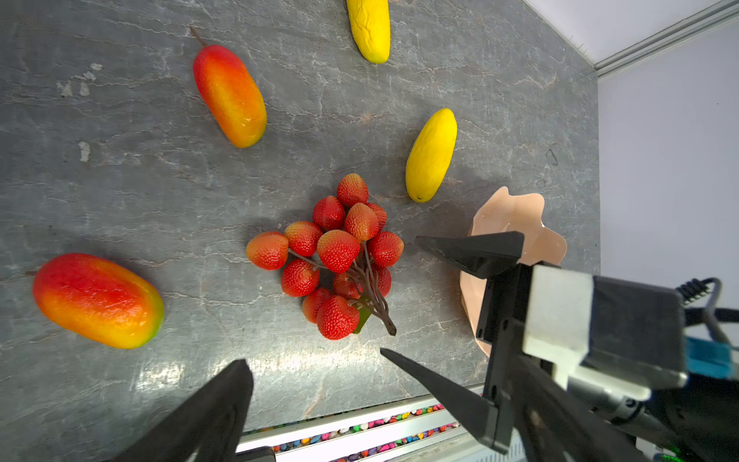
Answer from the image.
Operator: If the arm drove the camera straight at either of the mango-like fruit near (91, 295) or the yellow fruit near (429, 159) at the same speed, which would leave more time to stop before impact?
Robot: the yellow fruit
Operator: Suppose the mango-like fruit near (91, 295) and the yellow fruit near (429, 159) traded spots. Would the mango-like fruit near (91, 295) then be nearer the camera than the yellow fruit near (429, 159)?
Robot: no
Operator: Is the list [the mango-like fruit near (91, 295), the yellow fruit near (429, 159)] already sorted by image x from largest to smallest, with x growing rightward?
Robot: no
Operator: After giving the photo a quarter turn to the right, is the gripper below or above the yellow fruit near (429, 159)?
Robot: above
